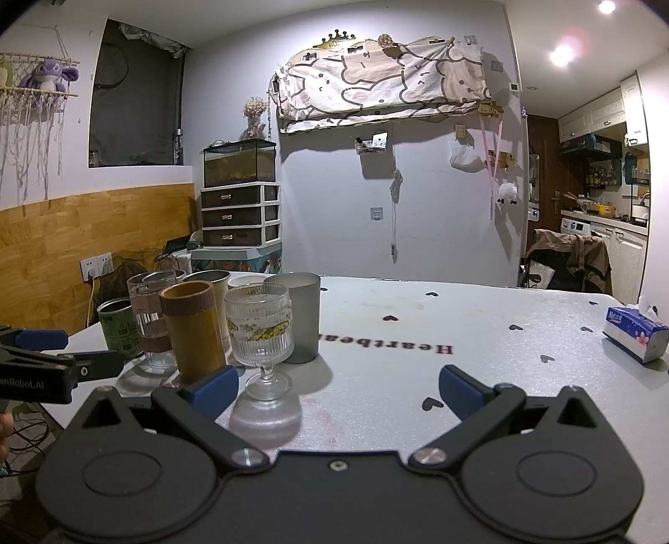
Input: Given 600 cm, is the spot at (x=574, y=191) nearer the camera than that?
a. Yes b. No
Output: a. Yes
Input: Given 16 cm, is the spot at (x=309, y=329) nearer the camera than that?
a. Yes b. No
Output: b. No
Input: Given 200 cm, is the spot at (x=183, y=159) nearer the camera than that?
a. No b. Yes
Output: b. Yes
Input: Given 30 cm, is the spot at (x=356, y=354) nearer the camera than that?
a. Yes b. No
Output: b. No
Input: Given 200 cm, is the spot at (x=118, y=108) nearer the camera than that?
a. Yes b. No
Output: a. Yes
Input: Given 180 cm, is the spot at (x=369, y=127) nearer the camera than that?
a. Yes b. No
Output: a. Yes
